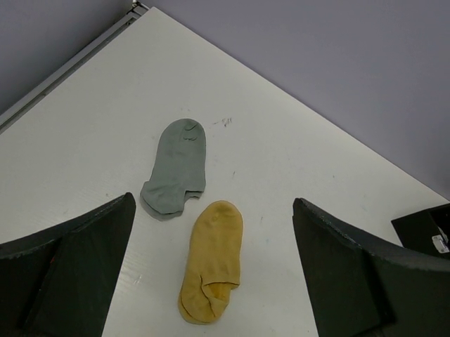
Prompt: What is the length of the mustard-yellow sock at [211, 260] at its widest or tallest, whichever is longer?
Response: about 157 mm

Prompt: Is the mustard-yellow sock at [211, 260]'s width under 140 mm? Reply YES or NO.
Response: YES

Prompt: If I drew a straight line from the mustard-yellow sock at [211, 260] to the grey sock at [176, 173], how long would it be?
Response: about 134 mm

